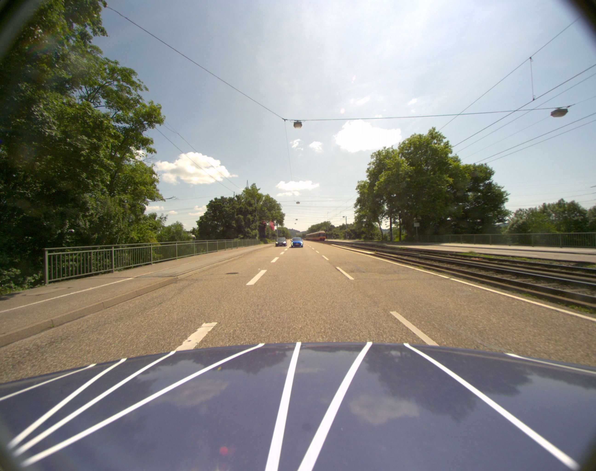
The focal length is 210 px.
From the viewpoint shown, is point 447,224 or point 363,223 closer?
point 447,224

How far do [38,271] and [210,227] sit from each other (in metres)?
37.9

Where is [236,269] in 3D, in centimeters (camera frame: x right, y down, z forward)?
(-334, 167, 1122)

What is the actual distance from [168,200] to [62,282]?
369 inches

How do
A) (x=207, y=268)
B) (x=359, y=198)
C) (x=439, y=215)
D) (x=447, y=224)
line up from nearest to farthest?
(x=207, y=268) < (x=439, y=215) < (x=447, y=224) < (x=359, y=198)

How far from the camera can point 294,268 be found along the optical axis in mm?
10568

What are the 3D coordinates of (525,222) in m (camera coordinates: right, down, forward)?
(56.39, -3.76, 52.21)

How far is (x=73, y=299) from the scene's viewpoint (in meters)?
5.83

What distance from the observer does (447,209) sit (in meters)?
33.4

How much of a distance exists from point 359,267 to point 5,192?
13.3 m

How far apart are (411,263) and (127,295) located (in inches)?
546

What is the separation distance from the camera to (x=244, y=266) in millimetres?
12041

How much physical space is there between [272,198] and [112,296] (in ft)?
165

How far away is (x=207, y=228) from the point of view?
44414mm

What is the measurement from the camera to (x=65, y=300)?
5700mm

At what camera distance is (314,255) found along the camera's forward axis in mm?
18011

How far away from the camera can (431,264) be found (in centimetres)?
1209

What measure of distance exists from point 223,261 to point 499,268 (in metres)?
14.6

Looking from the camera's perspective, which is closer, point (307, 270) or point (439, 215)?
point (307, 270)

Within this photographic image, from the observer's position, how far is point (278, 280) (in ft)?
26.1

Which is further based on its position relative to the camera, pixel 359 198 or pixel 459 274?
pixel 359 198

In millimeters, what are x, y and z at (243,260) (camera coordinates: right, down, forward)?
(-4117, 1657, 15562)

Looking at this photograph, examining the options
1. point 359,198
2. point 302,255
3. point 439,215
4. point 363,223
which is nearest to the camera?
point 302,255
